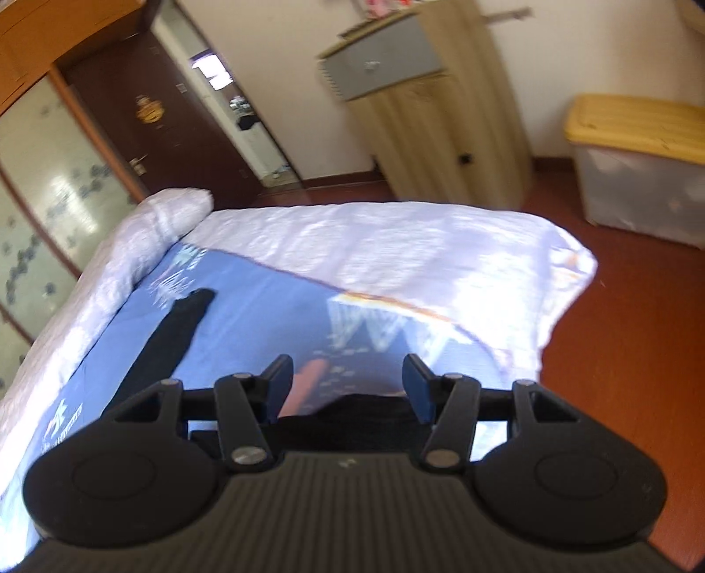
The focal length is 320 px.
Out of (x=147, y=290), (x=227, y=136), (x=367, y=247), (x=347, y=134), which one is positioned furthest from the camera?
(x=227, y=136)

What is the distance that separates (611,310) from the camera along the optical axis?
1.930 feet

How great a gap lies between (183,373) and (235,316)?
4.13 inches

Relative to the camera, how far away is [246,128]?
275.5 centimetres

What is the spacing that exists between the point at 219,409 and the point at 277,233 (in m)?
0.461

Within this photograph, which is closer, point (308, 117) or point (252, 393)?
point (252, 393)

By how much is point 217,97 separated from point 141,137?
0.912 metres

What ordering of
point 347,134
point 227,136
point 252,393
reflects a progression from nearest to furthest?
point 252,393 < point 347,134 < point 227,136

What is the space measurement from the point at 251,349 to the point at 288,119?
6.196 feet

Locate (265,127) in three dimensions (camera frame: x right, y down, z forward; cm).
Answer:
(-55.0, -110.0, 204.9)

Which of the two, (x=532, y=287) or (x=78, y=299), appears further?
(x=78, y=299)

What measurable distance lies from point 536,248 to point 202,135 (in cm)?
289.3

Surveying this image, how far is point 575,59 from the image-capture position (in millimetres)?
664

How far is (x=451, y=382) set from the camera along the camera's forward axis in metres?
0.093

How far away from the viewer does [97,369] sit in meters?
0.601

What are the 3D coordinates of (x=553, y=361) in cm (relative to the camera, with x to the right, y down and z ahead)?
(46.6, 17.0, 60.6)

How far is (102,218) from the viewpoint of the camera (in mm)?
1793

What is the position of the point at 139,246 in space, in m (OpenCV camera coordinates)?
(-0.603, -0.113, 0.824)

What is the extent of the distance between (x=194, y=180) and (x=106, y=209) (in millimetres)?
811

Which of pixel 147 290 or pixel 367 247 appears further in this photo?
pixel 147 290

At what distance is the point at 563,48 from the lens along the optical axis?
666 millimetres

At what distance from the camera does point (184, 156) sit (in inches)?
91.66

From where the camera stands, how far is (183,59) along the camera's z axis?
2.240 m
